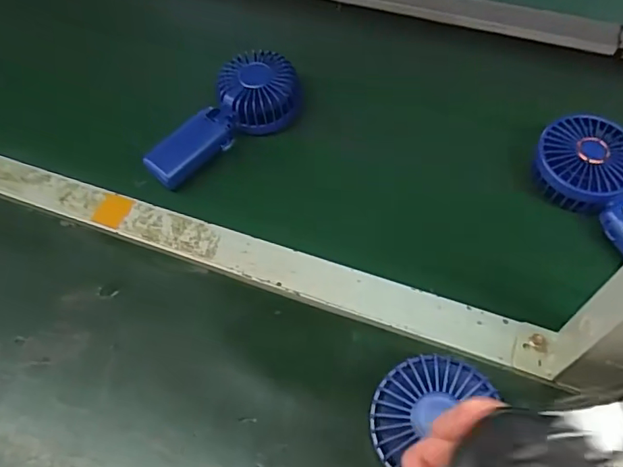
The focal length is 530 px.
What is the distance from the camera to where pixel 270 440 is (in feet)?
1.288

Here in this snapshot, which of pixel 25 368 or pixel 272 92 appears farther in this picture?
pixel 272 92

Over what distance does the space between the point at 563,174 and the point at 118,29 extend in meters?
1.072

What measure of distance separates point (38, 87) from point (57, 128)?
0.283 ft

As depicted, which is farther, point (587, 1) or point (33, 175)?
point (587, 1)

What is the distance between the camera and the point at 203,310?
445 mm

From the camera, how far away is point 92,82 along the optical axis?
1.157 m

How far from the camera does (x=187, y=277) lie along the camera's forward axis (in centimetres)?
45.9

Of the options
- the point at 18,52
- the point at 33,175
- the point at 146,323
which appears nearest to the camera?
the point at 146,323

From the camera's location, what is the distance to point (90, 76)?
3.783 ft

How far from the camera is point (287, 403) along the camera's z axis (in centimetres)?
40.2

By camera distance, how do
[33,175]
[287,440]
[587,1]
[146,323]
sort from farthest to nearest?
[587,1] → [33,175] → [146,323] → [287,440]

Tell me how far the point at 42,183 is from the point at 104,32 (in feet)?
2.624

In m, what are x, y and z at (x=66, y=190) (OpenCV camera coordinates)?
(-0.238, -0.042, 0.510)

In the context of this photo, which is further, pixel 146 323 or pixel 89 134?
pixel 89 134

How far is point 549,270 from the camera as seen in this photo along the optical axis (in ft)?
1.486

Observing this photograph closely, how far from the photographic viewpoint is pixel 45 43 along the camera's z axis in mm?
1065

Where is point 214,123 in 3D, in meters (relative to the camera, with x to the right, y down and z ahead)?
(-0.097, -0.110, 0.529)

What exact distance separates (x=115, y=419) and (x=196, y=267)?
137mm

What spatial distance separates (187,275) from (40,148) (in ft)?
2.461

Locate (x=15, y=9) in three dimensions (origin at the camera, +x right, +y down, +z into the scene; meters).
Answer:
(-0.569, -0.430, 1.006)

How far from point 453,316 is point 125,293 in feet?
0.916

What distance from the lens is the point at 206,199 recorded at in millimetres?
565
